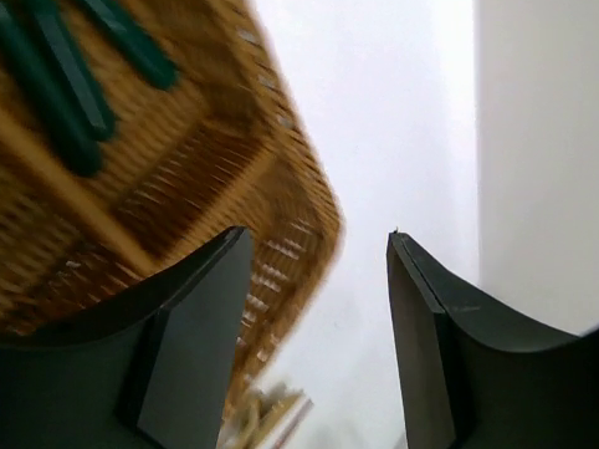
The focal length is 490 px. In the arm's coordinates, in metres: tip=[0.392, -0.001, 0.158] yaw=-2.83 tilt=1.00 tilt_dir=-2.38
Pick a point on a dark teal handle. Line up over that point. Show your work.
Dark teal handle: pixel (76, 146)
Spot straight below the gripper: (90, 141)
Gap right in the image ≈ -0.007 m
Gap up in the image ≈ 0.001 m
Image right, in the arm's axes = (cos(yaw), sin(yaw)) = (cos(-2.83), sin(-2.83)) = (-0.952, -0.307)
Image up, in the arm's axes = (-sin(yaw), cos(yaw)) = (0.307, -0.952)
Move = gap right · image right + gap up · image up = -0.007 · (-0.952, -0.307) + 0.001 · (0.307, -0.952) = (0.007, 0.001) m
Goal = tip + move = (0.392, -0.001) + (0.007, 0.001) = (0.399, 0.000) m
Distance to move = √(0.007² + 0.001²) = 0.007 m
Lined up already (within 0.02 m)? 0.007 < 0.02, so yes
